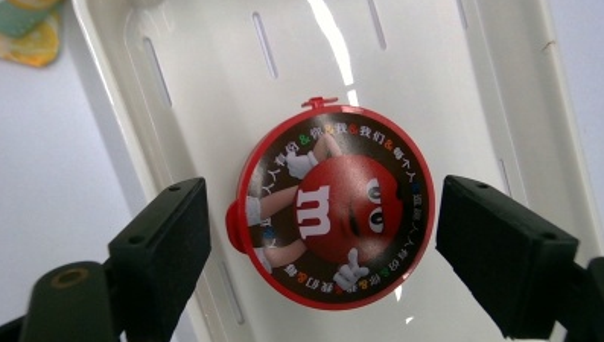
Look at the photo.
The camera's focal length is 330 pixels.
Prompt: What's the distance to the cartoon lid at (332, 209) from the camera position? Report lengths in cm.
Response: Approximately 10.0 cm.

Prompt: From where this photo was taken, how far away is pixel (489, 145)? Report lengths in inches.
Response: Approximately 7.9 in.

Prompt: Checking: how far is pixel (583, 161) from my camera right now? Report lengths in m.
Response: Approximately 0.171 m.

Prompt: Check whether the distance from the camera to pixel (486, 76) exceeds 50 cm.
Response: No.

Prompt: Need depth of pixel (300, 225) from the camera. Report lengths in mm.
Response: Approximately 99 mm.

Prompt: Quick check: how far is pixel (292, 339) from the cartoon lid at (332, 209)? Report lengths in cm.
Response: Approximately 11.2 cm.

